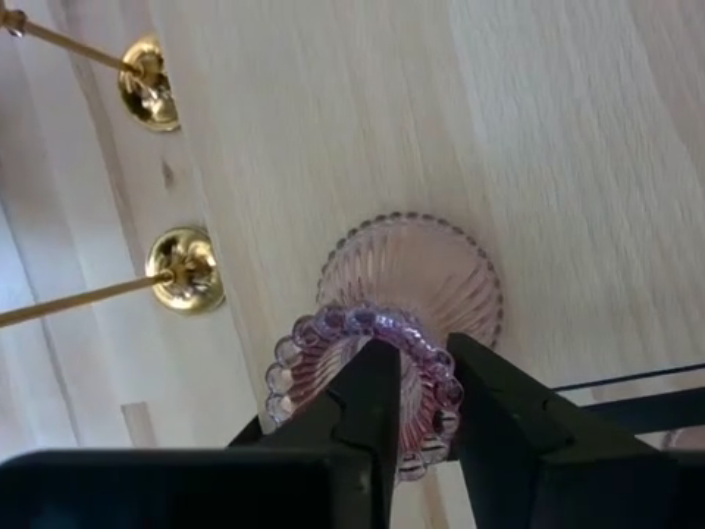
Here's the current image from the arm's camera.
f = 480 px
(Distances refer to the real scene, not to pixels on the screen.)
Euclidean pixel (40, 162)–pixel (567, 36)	14.8 inches
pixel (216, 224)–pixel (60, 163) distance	10.0 inches
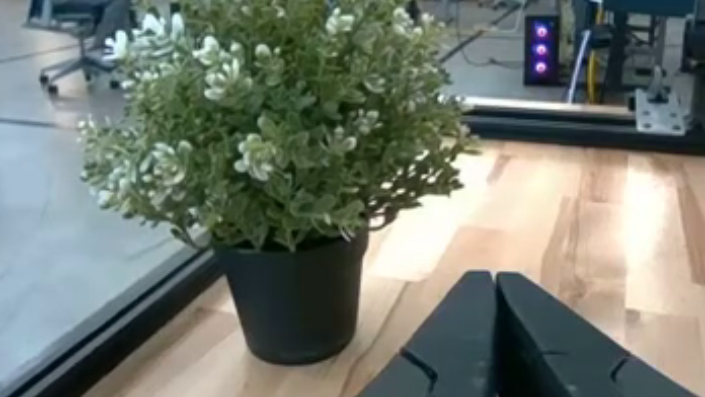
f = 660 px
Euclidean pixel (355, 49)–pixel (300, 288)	5.0 inches
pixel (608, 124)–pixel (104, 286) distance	75.7 inches
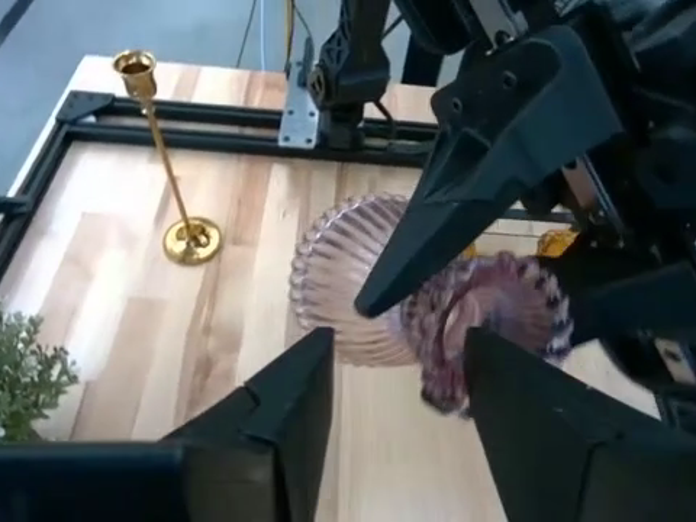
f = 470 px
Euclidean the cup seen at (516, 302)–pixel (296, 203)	19.8 inches
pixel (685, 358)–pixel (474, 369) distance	4.6 inches
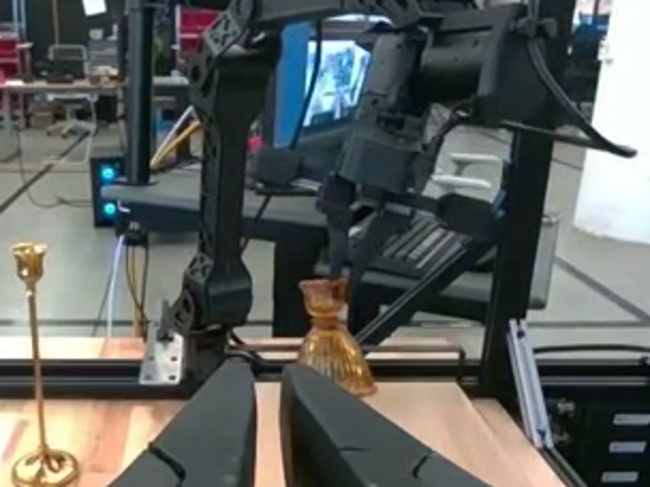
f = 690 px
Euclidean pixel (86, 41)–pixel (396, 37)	161.6 inches
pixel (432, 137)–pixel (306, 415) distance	17.9 inches
